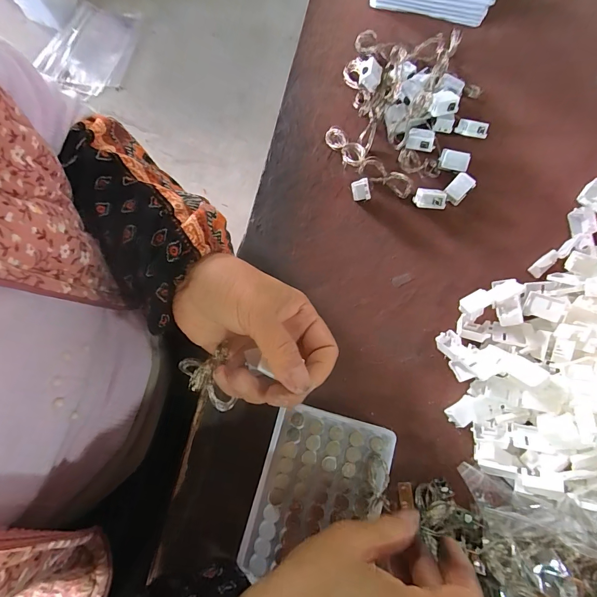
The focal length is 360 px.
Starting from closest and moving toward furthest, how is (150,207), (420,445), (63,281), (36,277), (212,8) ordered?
1. (36,277)
2. (63,281)
3. (150,207)
4. (420,445)
5. (212,8)

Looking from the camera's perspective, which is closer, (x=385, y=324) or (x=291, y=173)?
(x=385, y=324)

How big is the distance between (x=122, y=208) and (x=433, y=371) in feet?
0.95

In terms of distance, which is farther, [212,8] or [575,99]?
[212,8]

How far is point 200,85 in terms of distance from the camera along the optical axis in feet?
4.47

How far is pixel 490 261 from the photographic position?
1.139 feet

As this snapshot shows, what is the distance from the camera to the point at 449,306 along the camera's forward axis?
1.083 ft

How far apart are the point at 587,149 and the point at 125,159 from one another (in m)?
0.45

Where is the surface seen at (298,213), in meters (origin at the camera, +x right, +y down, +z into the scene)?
(0.000, -0.084, 0.353)

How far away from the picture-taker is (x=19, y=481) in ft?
0.68

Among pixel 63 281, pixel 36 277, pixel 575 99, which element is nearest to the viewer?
pixel 36 277

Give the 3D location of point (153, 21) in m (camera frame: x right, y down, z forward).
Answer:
(-0.536, -1.023, 1.317)

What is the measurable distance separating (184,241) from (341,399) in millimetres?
189

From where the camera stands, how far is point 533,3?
406 millimetres

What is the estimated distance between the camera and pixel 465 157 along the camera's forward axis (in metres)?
0.36

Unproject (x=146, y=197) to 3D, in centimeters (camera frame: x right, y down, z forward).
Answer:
(-11.2, -7.4, 26.1)

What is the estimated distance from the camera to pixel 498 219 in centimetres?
35.7

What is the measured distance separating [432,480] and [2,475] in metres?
0.30

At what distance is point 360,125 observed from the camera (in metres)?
0.37

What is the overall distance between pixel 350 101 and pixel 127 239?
280mm

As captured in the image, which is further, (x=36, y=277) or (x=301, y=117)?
(x=301, y=117)

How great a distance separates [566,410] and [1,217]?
1.258 feet

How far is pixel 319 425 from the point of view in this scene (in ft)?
0.92
